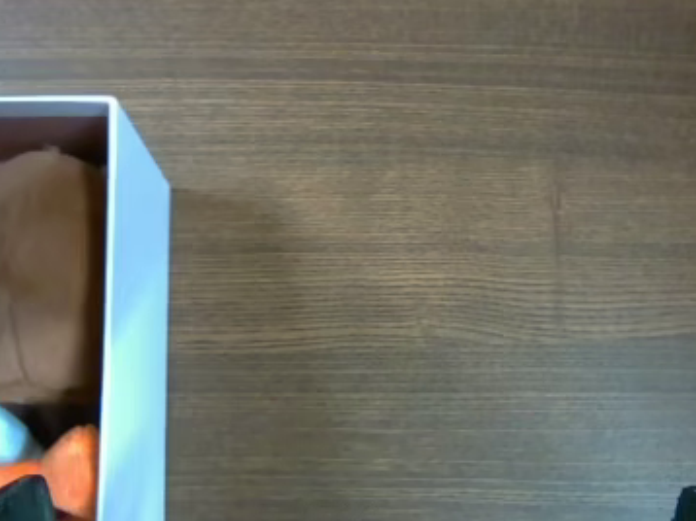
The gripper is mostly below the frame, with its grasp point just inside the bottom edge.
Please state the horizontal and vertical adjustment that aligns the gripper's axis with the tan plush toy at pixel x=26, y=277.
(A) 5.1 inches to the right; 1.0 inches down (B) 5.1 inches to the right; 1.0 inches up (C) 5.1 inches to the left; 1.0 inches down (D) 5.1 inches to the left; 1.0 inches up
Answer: C
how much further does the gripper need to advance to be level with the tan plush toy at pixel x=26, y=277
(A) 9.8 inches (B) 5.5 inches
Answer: B
